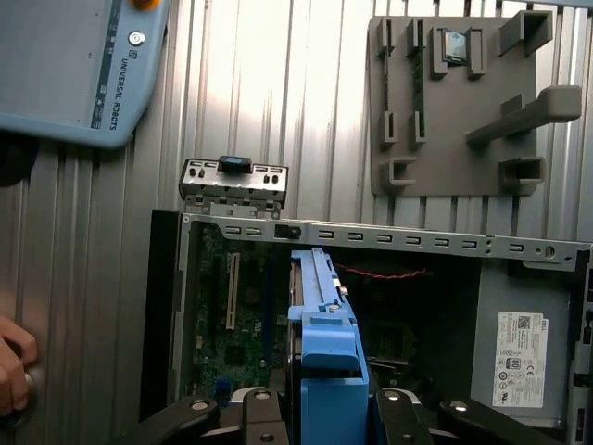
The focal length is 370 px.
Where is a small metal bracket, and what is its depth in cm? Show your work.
Position in the image: (233, 179)
Edge pixels: (179, 182), (287, 191)
Apparent size = √((287 - 179)² + (191 - 182)²) = 108 px
True size ≈ 9.0 cm
Depth = focal length · true size / apparent size = 370 · 9.0 / 108 = 30.8 cm
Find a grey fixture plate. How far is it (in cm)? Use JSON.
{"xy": [454, 93], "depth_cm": 44.2}
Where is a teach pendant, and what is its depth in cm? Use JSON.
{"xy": [75, 65], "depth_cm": 40.1}
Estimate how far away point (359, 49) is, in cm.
44.3
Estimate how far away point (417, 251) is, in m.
0.276
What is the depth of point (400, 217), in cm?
44.7
